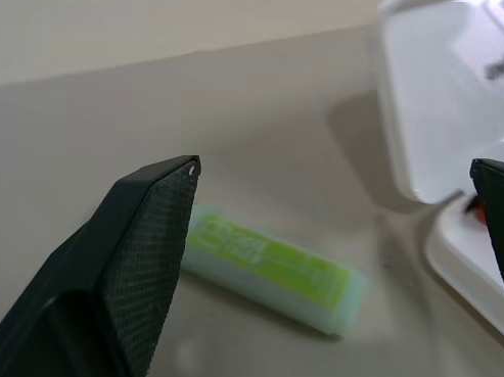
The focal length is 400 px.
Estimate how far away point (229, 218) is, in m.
0.13
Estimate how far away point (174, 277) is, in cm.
8.3
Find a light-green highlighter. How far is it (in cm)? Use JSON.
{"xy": [276, 274], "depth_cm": 11.8}
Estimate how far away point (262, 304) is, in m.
0.12
